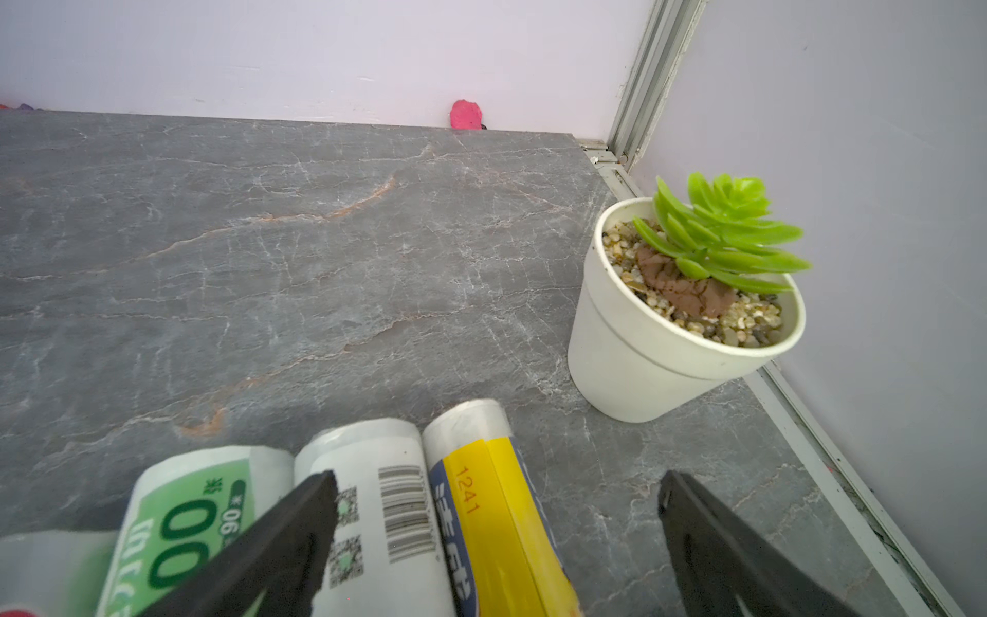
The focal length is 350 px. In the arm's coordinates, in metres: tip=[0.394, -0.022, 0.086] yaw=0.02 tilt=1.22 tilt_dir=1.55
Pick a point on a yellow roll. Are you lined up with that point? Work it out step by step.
Yellow roll: at (496, 512)
Spot straight below the gripper: (484, 529)
Error right in the picture ≈ 0.004 m
Error up in the picture ≈ 0.005 m
Picture right, in the arm's axes = (cos(yaw), sin(yaw)) = (cos(0.02), sin(0.02)) = (1.000, 0.020)
Picture up, in the arm's axes = (-sin(yaw), cos(yaw)) = (-0.020, 1.000)
Move = error right * picture right + error up * picture up = 0.004 * (1.000, 0.020) + 0.005 * (-0.020, 1.000) = (0.004, 0.005) m
Target = tip + move = (0.394, -0.022) + (0.004, 0.005) = (0.398, -0.017) m
Length of the move = sqrt(0.004^2 + 0.005^2) = 0.006 m
Lined up (within 0.02 m)? 0.006 < 0.02, so yes
